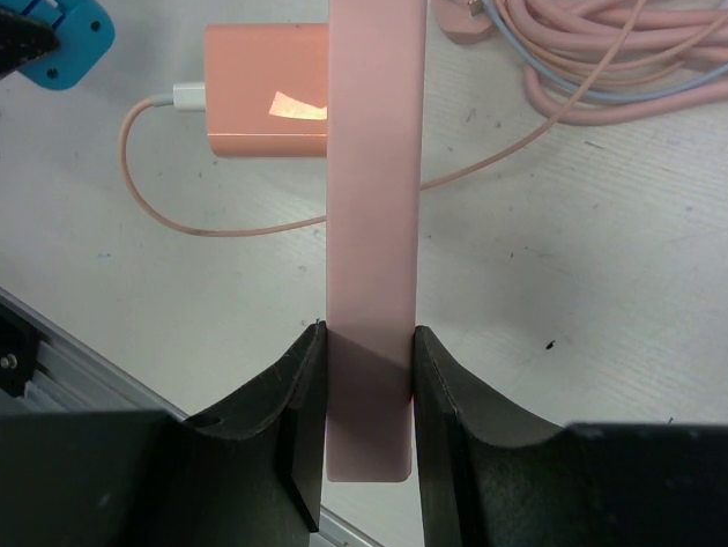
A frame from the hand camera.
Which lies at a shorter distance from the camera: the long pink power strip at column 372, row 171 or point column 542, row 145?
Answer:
the long pink power strip at column 372, row 171
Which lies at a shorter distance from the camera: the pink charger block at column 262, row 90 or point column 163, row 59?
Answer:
the pink charger block at column 262, row 90
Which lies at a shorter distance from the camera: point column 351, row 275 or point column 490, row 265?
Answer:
point column 351, row 275
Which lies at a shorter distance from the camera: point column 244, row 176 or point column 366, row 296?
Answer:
point column 366, row 296
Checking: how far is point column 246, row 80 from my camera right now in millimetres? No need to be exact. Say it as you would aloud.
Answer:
one hundred thirty-four millimetres
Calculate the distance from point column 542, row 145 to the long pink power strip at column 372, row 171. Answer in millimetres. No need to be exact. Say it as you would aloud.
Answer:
one hundred forty-three millimetres
